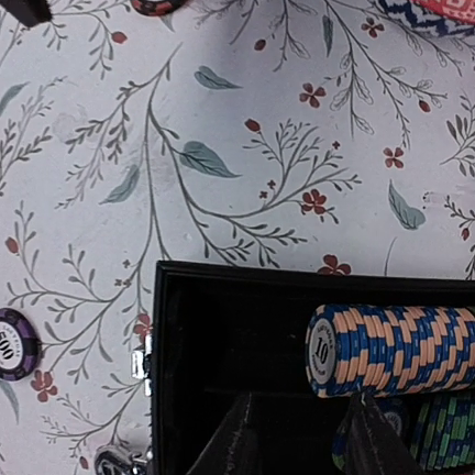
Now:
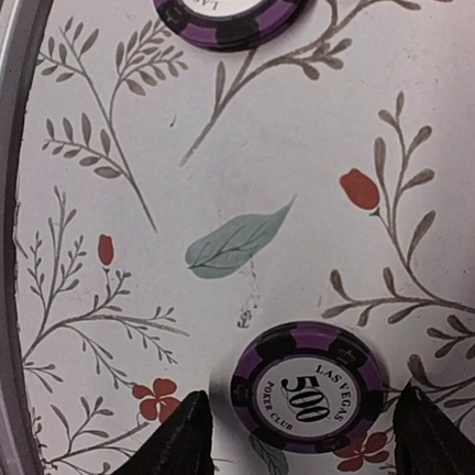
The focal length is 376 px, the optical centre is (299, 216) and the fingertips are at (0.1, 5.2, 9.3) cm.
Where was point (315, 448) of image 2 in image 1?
[14, 376]
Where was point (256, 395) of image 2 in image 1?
out of view
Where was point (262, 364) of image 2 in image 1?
out of view
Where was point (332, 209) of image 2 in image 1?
[3, 256]
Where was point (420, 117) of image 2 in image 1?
[29, 208]
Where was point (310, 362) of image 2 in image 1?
[0, 324]
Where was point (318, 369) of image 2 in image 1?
[3, 327]
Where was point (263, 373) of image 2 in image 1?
out of view
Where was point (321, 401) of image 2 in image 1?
[9, 346]
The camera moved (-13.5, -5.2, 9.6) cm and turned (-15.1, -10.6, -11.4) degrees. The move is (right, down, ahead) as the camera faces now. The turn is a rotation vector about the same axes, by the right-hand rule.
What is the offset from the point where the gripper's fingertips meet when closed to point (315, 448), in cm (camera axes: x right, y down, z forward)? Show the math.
Match in image 1: (14, 376)
Lens distortion: too large to triangulate
Depth ≈ 9.1 cm
Right of the camera ≈ 0.4 cm
Down from the camera ≈ 6.5 cm
Offset = (right, down, depth) - fingertips = (0.4, 6.5, 9.1) - (0.1, 5.2, 9.3) = (0.3, 1.3, -0.2) cm
Would closing now pinch that exact spot? maybe
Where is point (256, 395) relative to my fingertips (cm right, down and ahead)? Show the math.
Match in image 1: out of view, so can't triangulate
Depth ≈ 9.0 cm
Right of the camera ≈ -1.1 cm
Down from the camera ≈ 4.6 cm
Offset = (right, down, depth) - fingertips = (-1.1, 4.6, 9.0) - (0.1, 5.2, 9.3) = (-1.2, -0.6, -0.3) cm
Would closing now pinch that exact spot? yes
